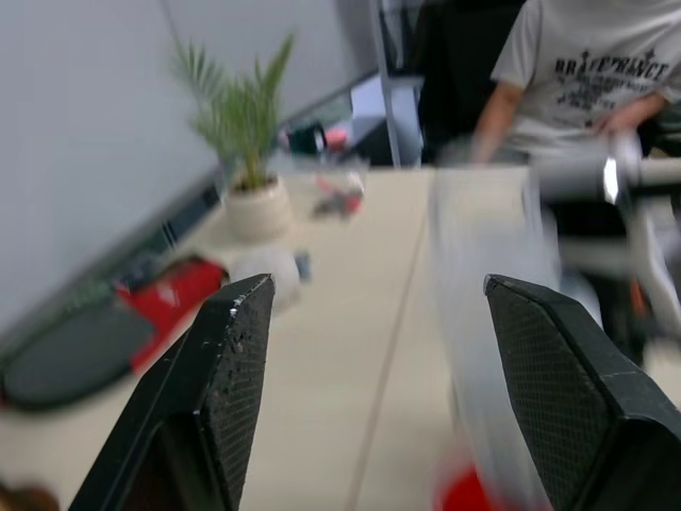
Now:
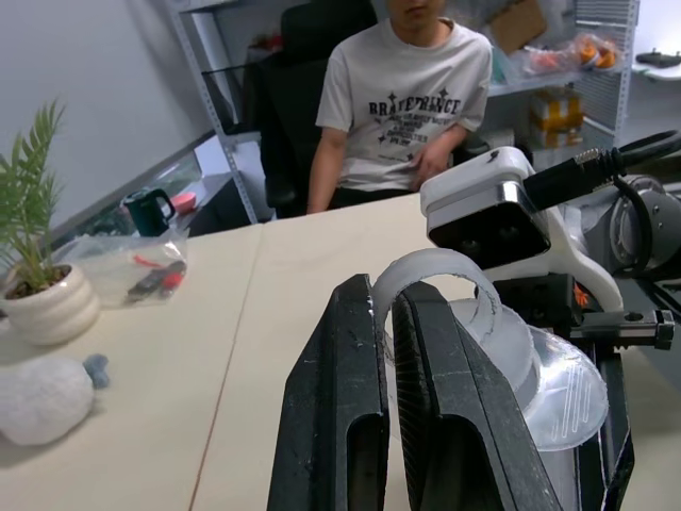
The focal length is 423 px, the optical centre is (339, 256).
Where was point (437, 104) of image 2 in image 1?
[638, 68]
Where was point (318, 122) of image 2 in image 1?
[494, 75]
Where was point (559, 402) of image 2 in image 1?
out of view
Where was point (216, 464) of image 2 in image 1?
[400, 362]
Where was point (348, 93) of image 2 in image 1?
[535, 46]
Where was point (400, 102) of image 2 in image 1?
[593, 62]
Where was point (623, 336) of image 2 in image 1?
moved
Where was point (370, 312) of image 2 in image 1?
on the gripper
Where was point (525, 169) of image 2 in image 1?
out of view
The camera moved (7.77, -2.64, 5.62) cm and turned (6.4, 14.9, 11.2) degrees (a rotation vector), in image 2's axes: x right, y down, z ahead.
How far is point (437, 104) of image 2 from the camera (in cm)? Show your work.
Match in image 1: (638, 68)
Lens distortion: too large to triangulate
Depth ≈ 109.2 cm
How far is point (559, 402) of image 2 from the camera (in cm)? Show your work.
Match in image 1: out of view, so can't triangulate
Depth ≈ 10.8 cm
